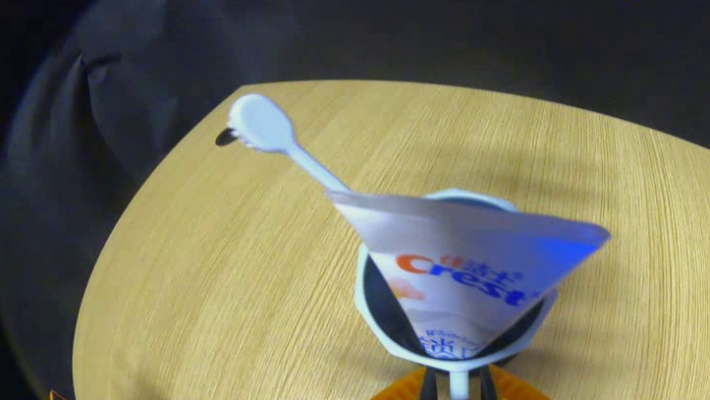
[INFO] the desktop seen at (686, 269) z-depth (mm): 139
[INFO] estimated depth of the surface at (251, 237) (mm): 292
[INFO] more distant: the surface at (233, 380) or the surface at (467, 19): surface at (467, 19)
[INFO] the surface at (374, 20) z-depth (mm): 313
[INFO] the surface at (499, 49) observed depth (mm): 279
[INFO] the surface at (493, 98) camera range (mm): 330
